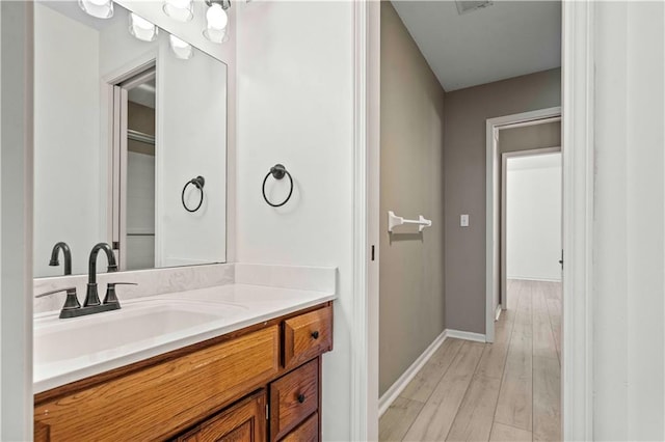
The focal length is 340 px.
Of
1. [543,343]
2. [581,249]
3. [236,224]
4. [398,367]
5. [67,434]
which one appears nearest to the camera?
[67,434]

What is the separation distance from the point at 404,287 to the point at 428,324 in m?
0.70

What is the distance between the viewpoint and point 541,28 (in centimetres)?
239

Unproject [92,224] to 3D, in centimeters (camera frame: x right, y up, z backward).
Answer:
(-80, -1, -113)

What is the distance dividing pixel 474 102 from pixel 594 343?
2946 mm

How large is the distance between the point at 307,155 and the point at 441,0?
1503 millimetres

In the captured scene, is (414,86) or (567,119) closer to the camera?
(567,119)

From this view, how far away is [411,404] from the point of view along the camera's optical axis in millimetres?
2014

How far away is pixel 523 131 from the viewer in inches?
157

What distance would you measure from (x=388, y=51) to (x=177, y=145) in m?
1.40

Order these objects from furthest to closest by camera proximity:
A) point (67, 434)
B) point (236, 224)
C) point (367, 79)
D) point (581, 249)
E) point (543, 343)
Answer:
point (543, 343) > point (236, 224) > point (367, 79) > point (581, 249) > point (67, 434)

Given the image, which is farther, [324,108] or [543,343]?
[543,343]

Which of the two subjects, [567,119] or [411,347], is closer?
[567,119]

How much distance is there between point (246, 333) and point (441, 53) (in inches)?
105

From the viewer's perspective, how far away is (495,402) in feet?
6.61

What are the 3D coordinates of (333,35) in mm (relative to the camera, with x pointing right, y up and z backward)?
(2, 747, -1374)

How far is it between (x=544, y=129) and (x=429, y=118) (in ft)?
5.77

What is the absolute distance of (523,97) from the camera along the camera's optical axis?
3.08 m

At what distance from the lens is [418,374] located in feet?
8.01

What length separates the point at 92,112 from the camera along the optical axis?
3.76ft

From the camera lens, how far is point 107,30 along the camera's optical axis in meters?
1.19

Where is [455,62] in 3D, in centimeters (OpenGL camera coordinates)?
(103, 133, -286)

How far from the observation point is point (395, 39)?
2.22 meters
